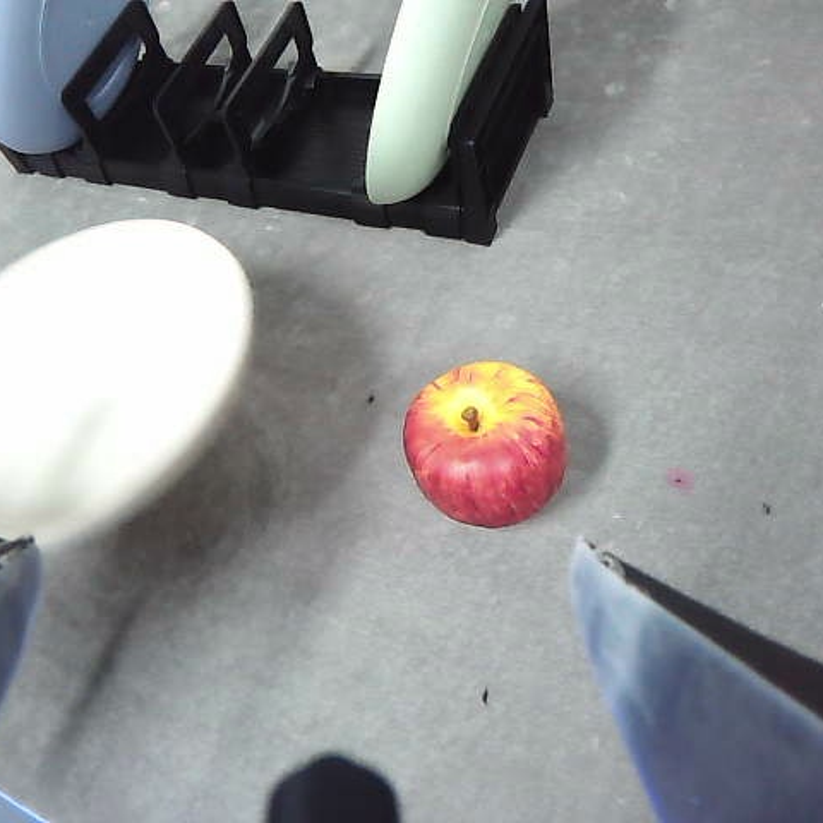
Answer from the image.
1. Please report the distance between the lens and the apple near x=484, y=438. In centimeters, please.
Approximately 32.5 cm
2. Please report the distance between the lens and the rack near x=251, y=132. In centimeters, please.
Approximately 51.0 cm
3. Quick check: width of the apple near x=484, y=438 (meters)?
Approximately 0.068 m
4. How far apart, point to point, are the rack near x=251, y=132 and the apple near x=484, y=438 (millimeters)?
Approximately 292 mm
